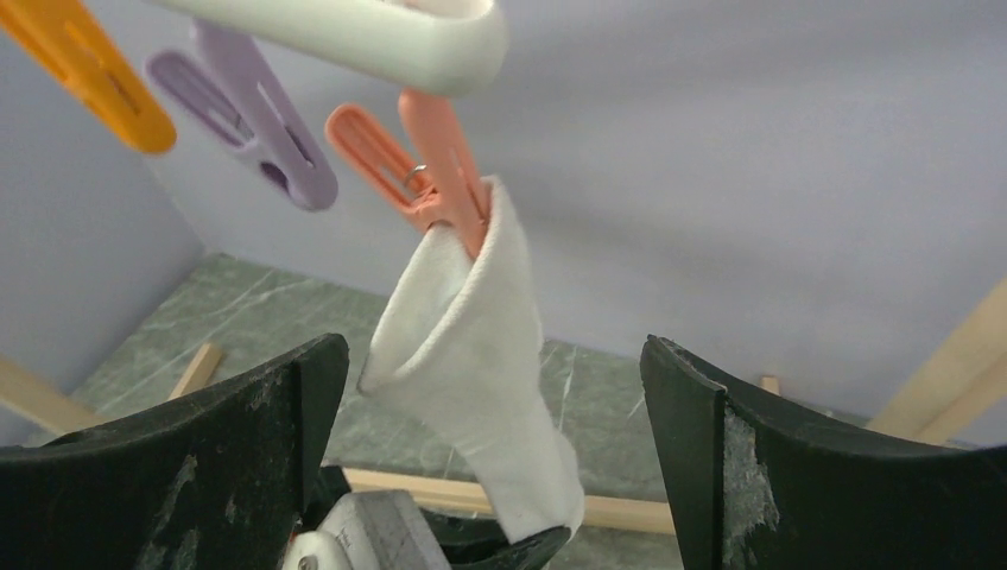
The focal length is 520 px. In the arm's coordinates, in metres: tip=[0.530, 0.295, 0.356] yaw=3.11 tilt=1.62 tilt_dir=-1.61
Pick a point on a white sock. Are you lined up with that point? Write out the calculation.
White sock: pixel (494, 412)
Spot straight below the gripper: (545, 520)
Gap right in the image ≈ -0.008 m
Gap up in the image ≈ 0.005 m
Image right, in the arm's axes = (cos(yaw), sin(yaw)) = (cos(3.11), sin(3.11)) = (-1.000, 0.032)
Image up, in the arm's axes = (-sin(yaw), cos(yaw)) = (-0.032, -1.000)
Move = gap right * image right + gap up * image up = -0.008 * (-1.000, 0.032) + 0.005 * (-0.032, -1.000) = (0.008, -0.005) m
Goal = tip + move = (0.530, 0.295) + (0.008, -0.005) = (0.538, 0.290) m
Length of the move = sqrt(0.008^2 + (-0.005)^2) = 0.009 m
Lined up (within 0.02 m)? 0.009 < 0.02, so yes
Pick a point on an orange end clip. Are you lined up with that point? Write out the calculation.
Orange end clip: pixel (54, 29)
Spot straight below the gripper: (545, 520)
Gap right in the image ≈ -0.103 m
Gap up in the image ≈ 0.051 m
Image right, in the arm's axes = (cos(yaw), sin(yaw)) = (cos(3.11), sin(3.11)) = (-1.000, 0.032)
Image up, in the arm's axes = (-sin(yaw), cos(yaw)) = (-0.032, -1.000)
Move = gap right * image right + gap up * image up = -0.103 * (-1.000, 0.032) + 0.051 * (-0.032, -1.000) = (0.101, -0.054) m
Goal = tip + move = (0.530, 0.295) + (0.101, -0.054) = (0.631, 0.241) m
Length of the move = sqrt(0.101^2 + (-0.054)^2) = 0.115 m
Lined up (within 0.02 m)? 0.115 >= 0.02, so no
